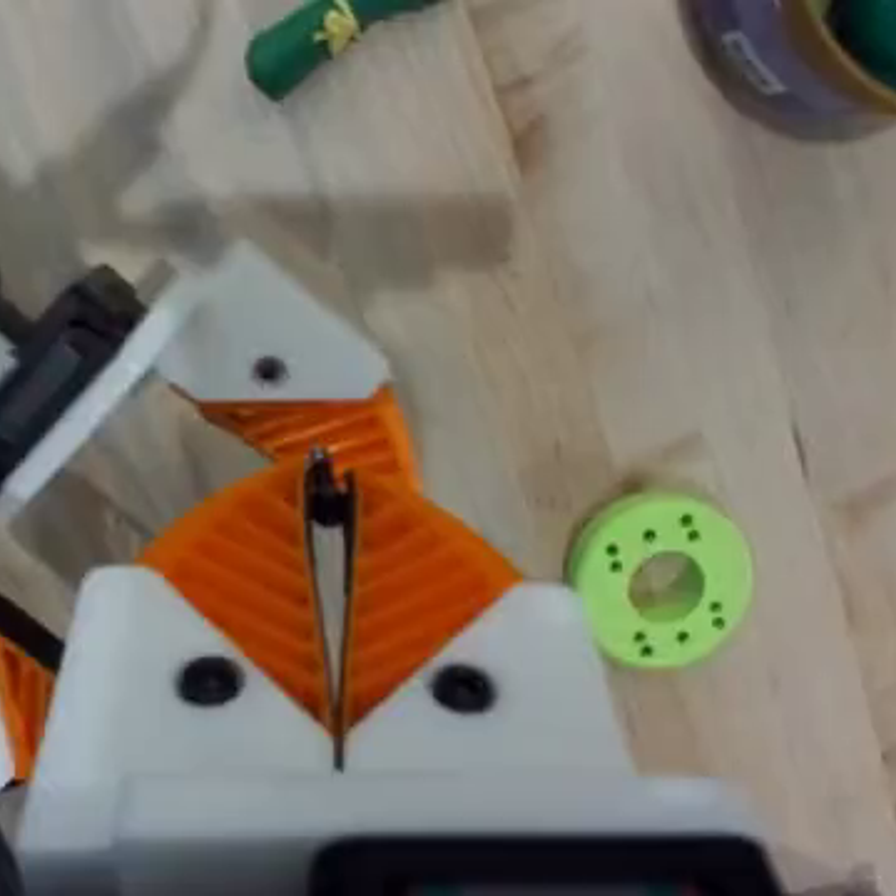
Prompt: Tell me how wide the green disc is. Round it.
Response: 0.09 m

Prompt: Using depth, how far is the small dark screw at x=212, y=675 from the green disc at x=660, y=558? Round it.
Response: 0.37 m

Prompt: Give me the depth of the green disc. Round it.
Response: 0.46 m

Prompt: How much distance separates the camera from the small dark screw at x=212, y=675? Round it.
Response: 0.14 m

